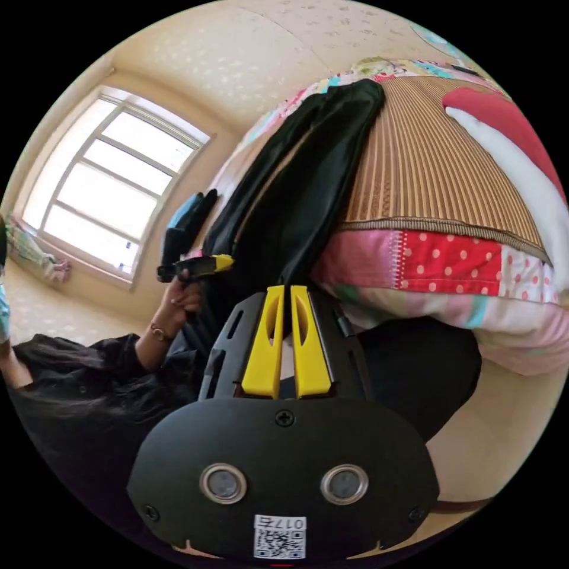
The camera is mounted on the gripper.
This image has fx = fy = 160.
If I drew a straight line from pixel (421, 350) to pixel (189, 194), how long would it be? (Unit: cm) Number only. 205.3
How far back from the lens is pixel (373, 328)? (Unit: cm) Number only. 20.8
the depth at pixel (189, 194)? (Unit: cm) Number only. 142.7
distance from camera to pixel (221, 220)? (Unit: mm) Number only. 455
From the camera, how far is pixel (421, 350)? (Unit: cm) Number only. 14.5
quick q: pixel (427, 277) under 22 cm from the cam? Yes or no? yes
